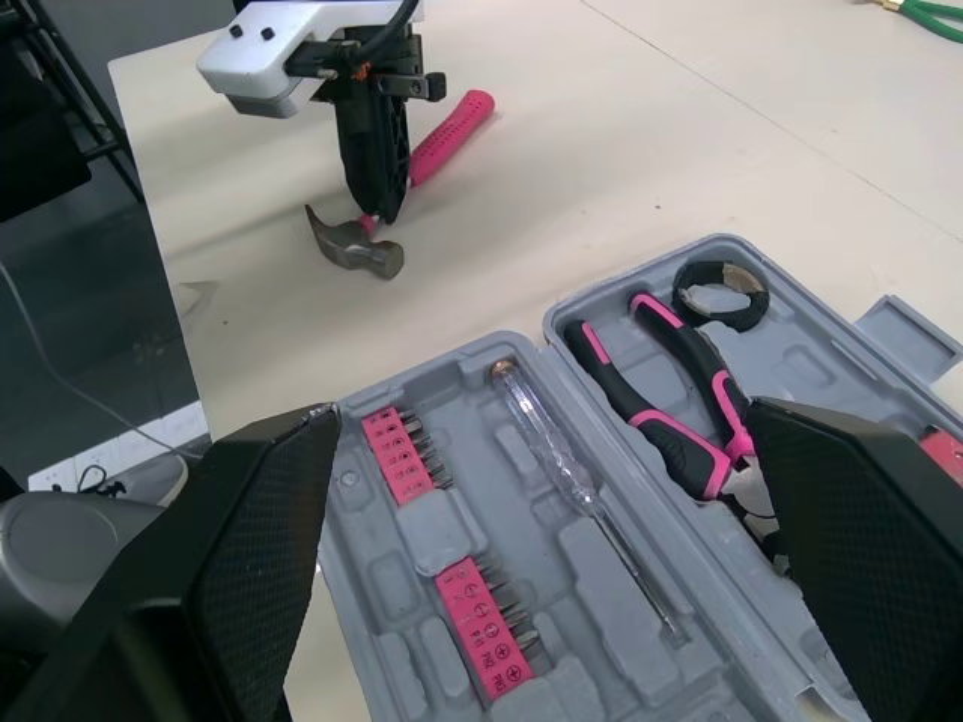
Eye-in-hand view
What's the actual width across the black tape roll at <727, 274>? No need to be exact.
5 cm

